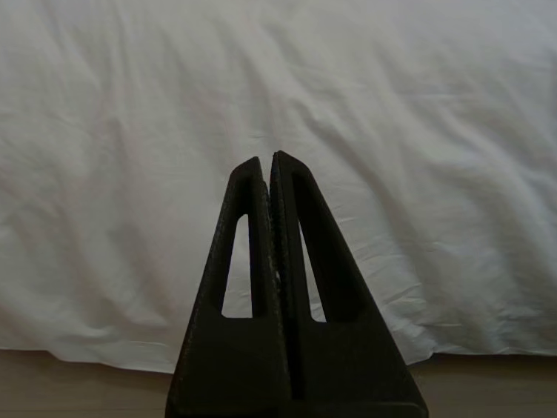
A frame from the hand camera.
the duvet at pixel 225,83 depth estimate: 46.9cm
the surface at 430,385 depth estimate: 83.3cm
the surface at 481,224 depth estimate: 54.5cm
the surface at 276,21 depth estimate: 48.2cm
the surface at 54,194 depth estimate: 48.7cm
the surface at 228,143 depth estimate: 48.0cm
